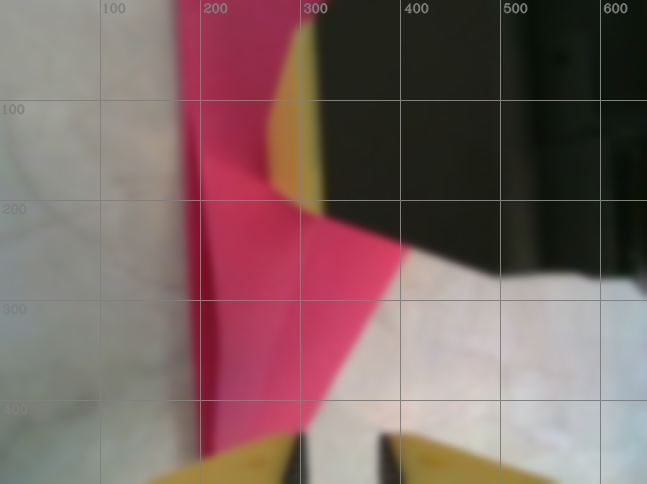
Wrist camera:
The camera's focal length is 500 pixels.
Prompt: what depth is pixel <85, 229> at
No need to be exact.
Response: About 105 millimetres.

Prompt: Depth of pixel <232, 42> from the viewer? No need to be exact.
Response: About 127 millimetres.

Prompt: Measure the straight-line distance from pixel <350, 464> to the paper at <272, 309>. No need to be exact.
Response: About 55 millimetres.

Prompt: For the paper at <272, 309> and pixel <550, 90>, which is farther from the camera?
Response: The paper at <272, 309>.

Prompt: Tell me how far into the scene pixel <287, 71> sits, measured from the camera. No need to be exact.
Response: About 98 millimetres.

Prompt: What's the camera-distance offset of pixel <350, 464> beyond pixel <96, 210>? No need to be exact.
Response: About 39 millimetres.

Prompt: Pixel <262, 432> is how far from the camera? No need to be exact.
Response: About 128 millimetres.

